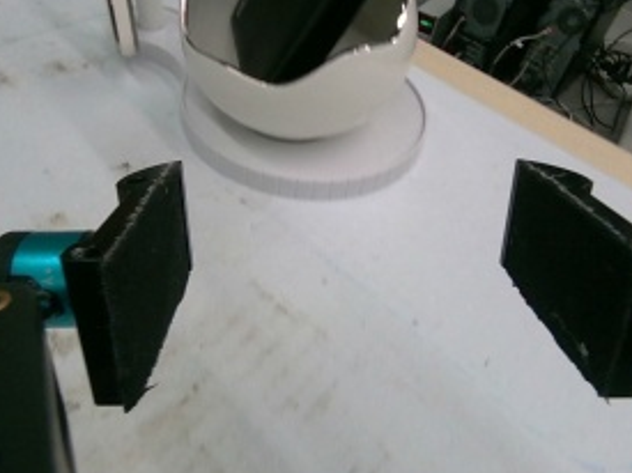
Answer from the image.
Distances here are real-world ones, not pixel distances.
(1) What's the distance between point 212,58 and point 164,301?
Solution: 7.3 inches.
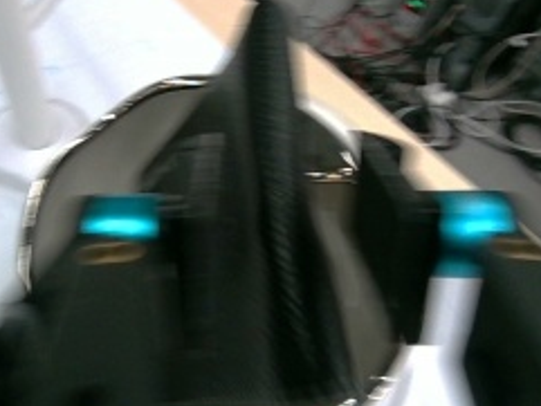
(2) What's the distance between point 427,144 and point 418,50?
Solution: 12.3 inches.
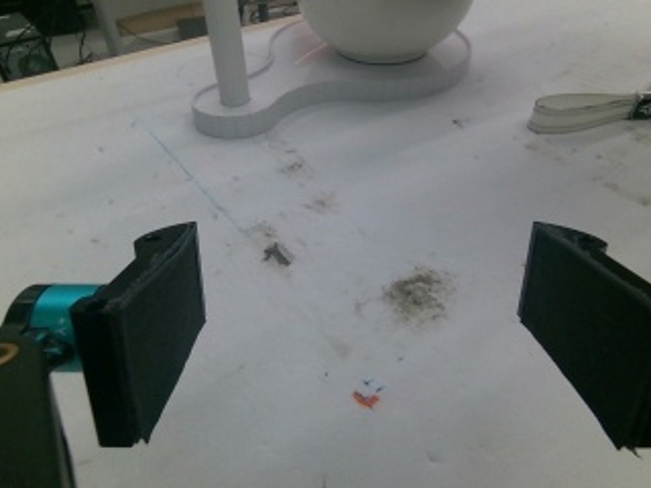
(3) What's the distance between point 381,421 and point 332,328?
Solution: 1.6 inches.
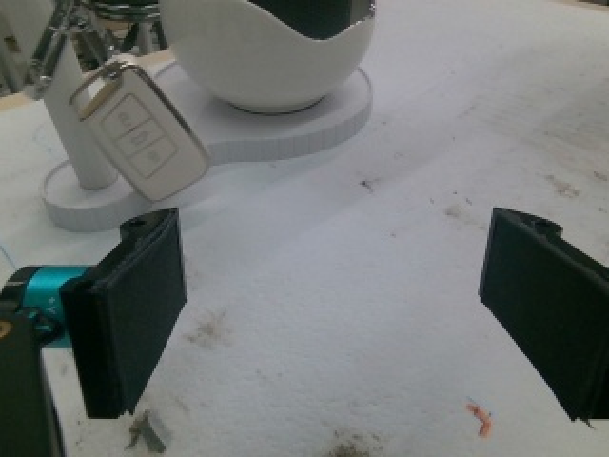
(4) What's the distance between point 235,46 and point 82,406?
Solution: 7.3 inches.
